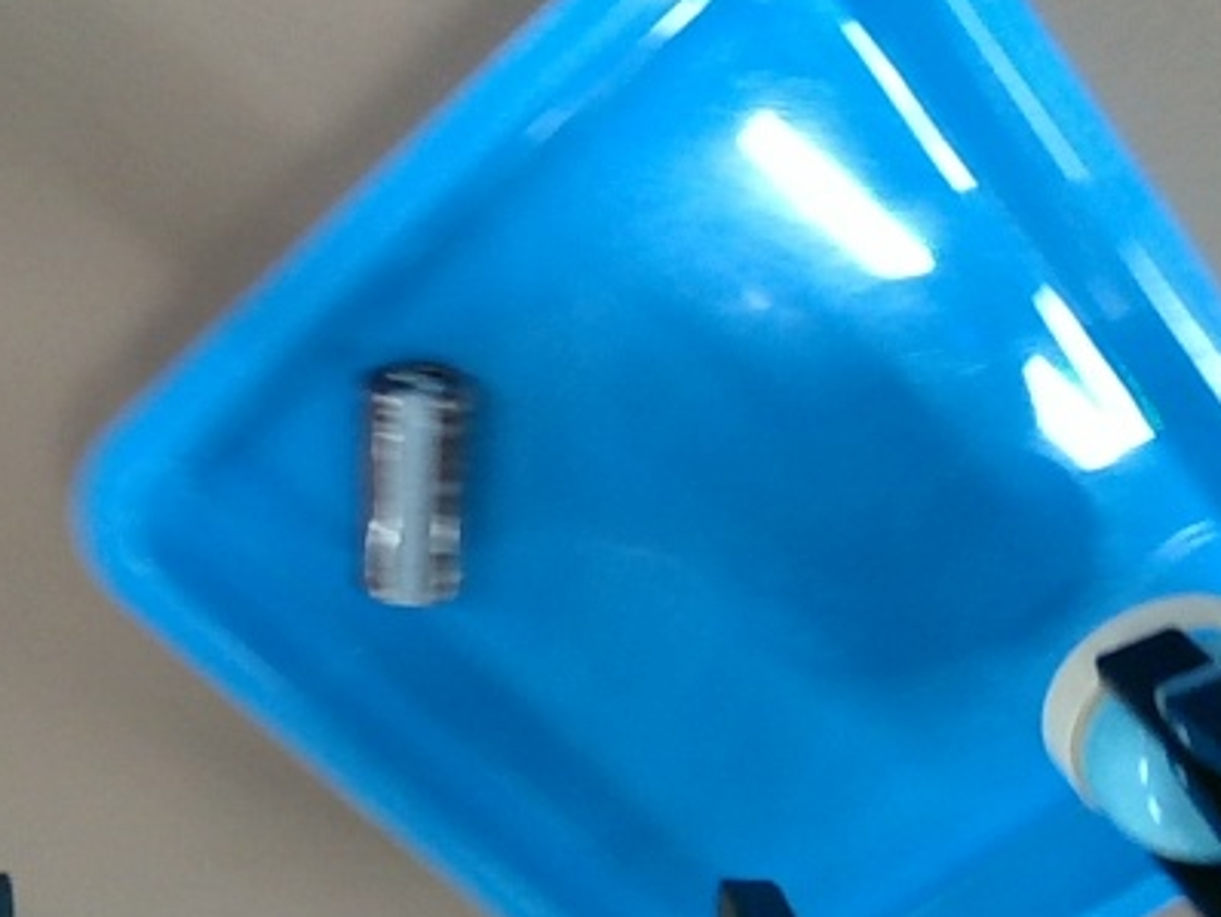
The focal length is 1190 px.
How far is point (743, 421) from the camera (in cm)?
33.0
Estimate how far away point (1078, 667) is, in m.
0.293
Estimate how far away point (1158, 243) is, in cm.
27.8
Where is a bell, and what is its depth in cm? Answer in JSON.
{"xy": [1121, 740], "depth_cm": 27.2}
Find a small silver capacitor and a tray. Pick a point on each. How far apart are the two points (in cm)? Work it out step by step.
Small silver capacitor: pixel (421, 486), depth ≈ 30.9 cm
Tray: pixel (829, 360), depth ≈ 32.3 cm
Offset across the image ≈ 11.6 cm
Depth offset = 32.3 - 30.9 = 1.4 cm
Straight-line distance = √(offset across the image² + depth offset²) = √(11.6² + 1.4²) = 11.7 cm
